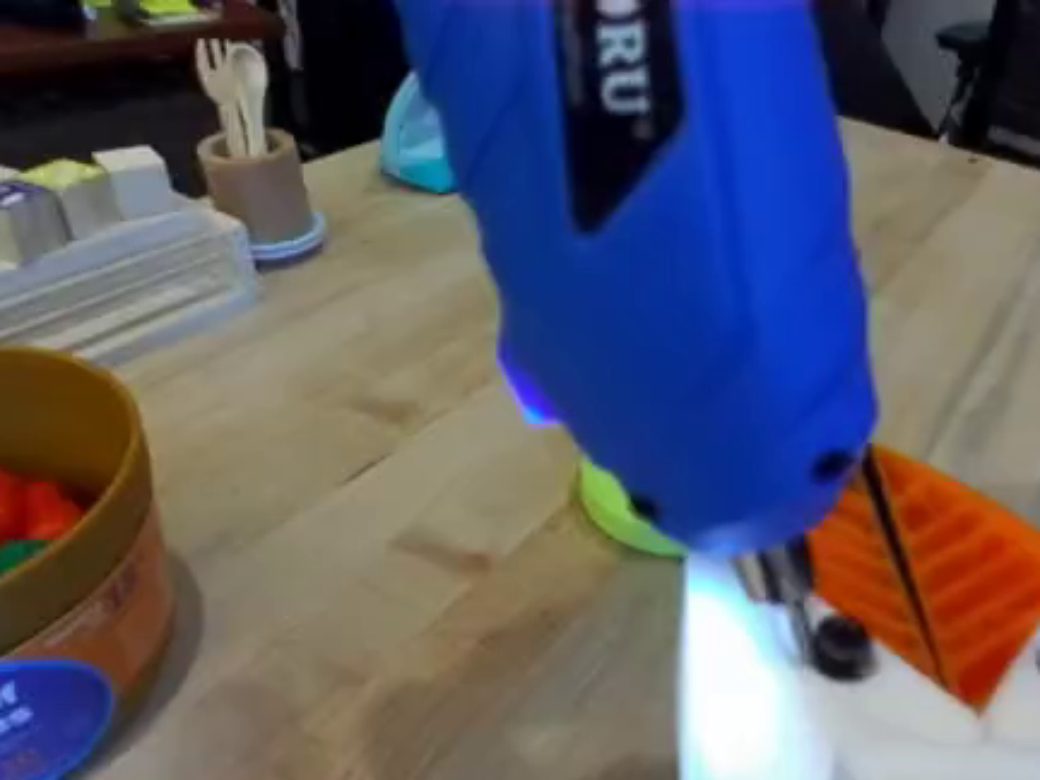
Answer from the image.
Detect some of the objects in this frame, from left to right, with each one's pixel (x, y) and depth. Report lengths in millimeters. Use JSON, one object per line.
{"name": "red toy vegetable", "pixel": [51, 513], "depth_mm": 309}
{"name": "small white box", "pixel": [83, 191], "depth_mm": 467}
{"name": "small white box", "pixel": [138, 176], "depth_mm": 488}
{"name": "wooden fork", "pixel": [215, 75], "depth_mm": 552}
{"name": "brown utensil cup", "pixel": [268, 193], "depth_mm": 553}
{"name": "lime green round object", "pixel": [605, 501], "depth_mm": 399}

